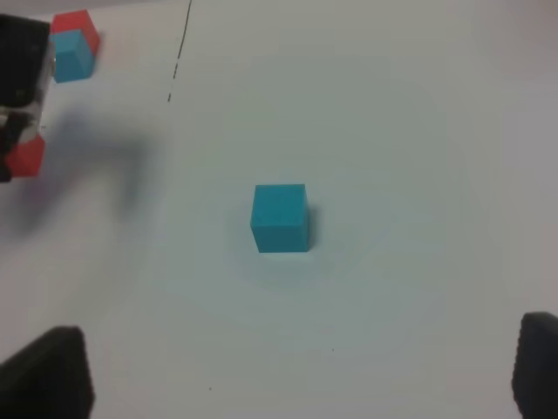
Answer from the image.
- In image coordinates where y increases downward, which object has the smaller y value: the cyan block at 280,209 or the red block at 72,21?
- the red block
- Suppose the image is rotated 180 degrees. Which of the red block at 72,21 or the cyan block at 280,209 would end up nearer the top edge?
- the cyan block
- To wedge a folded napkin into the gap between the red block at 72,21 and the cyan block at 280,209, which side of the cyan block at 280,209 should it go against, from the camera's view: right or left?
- left
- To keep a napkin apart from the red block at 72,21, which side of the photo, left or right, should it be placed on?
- right
